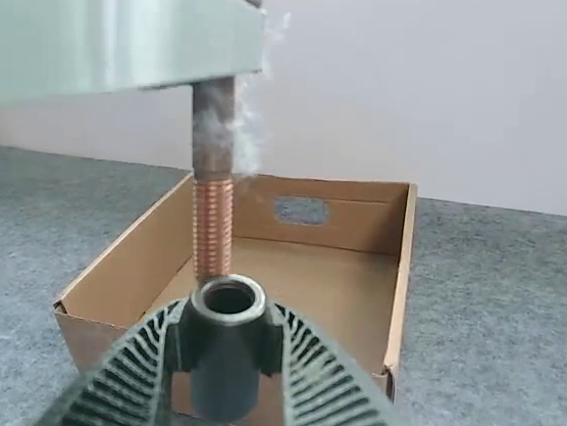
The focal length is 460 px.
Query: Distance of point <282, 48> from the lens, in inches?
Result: 18.1 in
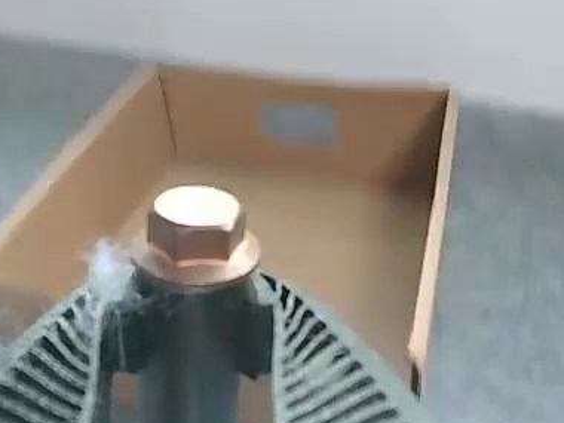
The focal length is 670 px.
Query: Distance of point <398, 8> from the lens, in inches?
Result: 18.5 in
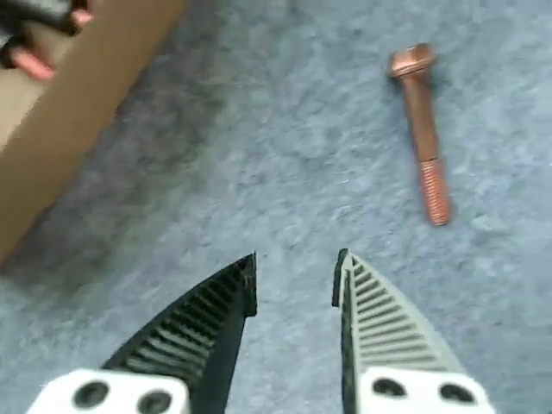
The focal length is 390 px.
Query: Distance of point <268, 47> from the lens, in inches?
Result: 6.6 in
